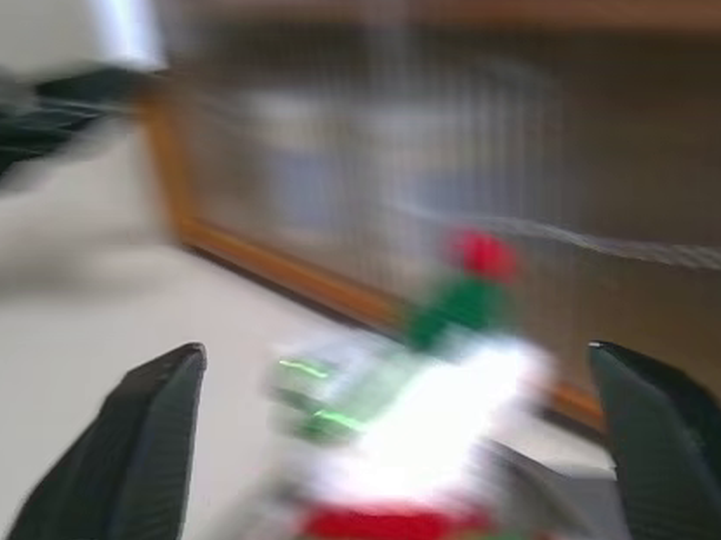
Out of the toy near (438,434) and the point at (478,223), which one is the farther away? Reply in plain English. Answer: The point at (478,223), it's more distant.
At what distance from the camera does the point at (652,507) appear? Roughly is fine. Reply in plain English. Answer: Depth: 0.09 m.
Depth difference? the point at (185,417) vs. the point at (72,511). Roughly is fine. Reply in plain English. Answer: I'd say 0.03 m.
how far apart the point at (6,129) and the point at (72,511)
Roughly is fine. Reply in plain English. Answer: About 0.32 m.
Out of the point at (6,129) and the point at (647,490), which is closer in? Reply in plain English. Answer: The point at (647,490), it seems.
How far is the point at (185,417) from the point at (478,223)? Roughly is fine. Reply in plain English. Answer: Looks like 0.20 m.
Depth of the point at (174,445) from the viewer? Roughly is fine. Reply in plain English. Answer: The depth is 0.09 m.
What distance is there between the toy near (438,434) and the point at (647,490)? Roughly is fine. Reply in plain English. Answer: They're about 0.08 m apart.
